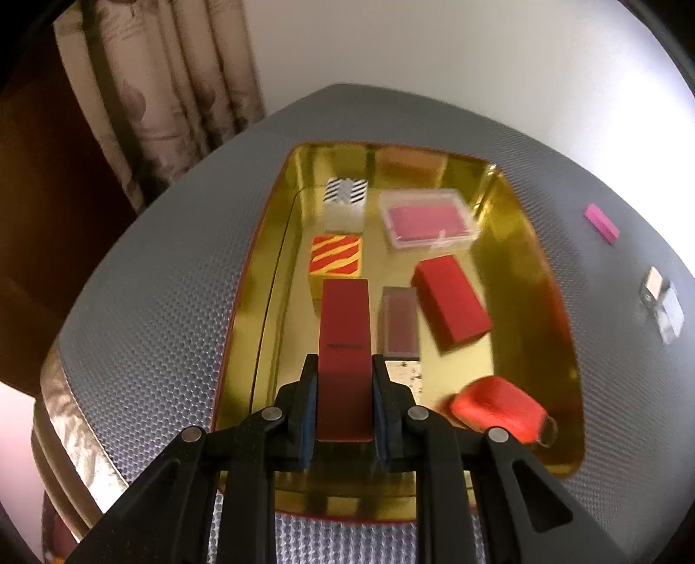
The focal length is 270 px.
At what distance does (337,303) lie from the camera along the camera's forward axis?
5.26 inches

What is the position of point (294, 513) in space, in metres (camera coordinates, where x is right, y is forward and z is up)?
(-0.020, 0.077, -0.085)

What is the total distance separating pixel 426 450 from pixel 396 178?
0.214 metres

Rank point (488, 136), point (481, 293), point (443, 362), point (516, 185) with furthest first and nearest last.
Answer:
point (488, 136) > point (516, 185) > point (481, 293) > point (443, 362)

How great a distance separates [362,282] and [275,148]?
258mm

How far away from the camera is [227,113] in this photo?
0.522 metres

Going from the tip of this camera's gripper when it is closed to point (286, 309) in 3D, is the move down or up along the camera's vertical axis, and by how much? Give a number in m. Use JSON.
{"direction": "up", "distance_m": 0.024}

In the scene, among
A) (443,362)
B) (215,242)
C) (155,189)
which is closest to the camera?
(443,362)

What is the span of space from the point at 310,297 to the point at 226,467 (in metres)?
0.130

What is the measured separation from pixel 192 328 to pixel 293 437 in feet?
0.475

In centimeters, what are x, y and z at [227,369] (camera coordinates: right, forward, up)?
(-5.4, 10.9, -3.4)

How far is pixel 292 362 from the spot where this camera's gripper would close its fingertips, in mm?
45

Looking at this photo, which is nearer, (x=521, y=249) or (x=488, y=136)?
(x=521, y=249)

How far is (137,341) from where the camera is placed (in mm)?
166

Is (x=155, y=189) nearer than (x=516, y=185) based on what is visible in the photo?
No

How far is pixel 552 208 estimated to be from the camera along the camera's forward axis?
0.822ft

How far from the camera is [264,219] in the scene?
15.3 cm

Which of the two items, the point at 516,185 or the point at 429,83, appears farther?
the point at 429,83

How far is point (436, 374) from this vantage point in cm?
15.7

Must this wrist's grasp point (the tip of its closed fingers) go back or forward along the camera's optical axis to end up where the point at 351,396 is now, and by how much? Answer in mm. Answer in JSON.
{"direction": "back", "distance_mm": 24}

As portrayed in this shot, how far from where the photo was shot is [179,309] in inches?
7.21

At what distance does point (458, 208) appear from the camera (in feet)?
0.654

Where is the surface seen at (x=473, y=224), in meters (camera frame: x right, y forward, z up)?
(0.102, 0.192, 0.056)

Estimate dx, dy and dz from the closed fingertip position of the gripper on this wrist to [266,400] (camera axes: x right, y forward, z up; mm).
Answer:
(-47, 16, -29)

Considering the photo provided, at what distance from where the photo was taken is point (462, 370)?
158mm

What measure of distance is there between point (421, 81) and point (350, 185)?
40.6 centimetres

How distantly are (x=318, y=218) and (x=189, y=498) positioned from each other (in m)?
0.209
